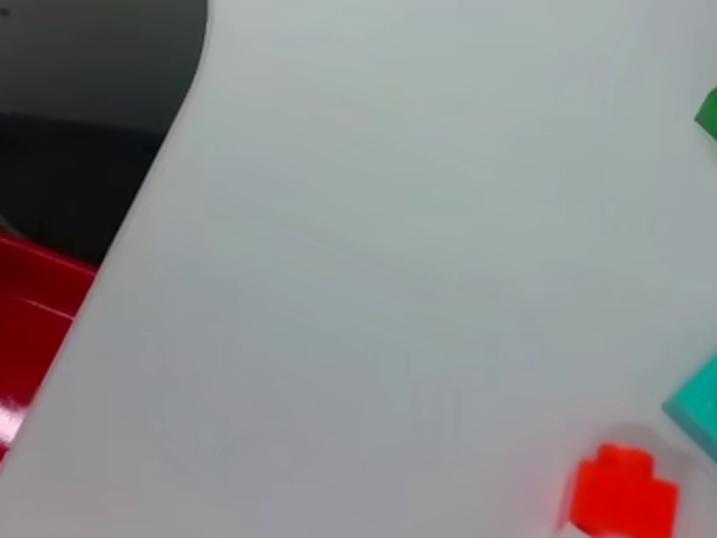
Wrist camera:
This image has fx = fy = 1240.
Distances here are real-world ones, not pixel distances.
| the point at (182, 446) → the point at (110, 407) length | 1.4 cm |
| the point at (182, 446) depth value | 20.8 cm |
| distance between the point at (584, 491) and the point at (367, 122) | 7.6 cm |
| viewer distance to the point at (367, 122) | 22.5 cm |
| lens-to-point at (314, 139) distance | 22.5 cm |
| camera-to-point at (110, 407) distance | 21.0 cm |
